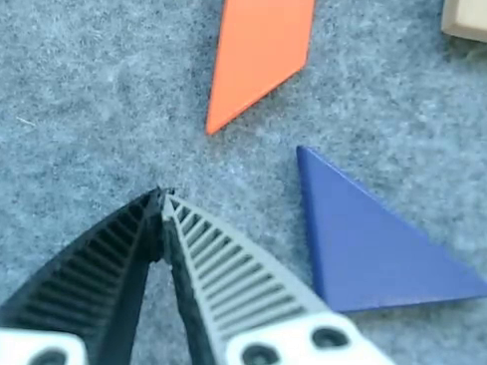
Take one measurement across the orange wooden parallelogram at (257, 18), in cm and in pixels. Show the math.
Actual size ≈ 2.5 cm
Opposite edges: (222, 13), (310, 26)
Apparent size = sqrt((310 - 222)^2 + (26 - 13)^2) = 89 px
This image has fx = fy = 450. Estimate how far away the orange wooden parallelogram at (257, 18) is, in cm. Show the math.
Depth = focal length * actual size / apparent size = 450 * 2.5 / 89 = 12.6 cm
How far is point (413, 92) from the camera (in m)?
0.133
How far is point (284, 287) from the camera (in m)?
0.087
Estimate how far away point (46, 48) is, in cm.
13.6
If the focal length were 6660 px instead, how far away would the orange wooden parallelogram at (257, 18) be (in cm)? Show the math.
Depth = focal length * actual size / apparent size = 6660 * 2.5 / 89 = 187.1 cm
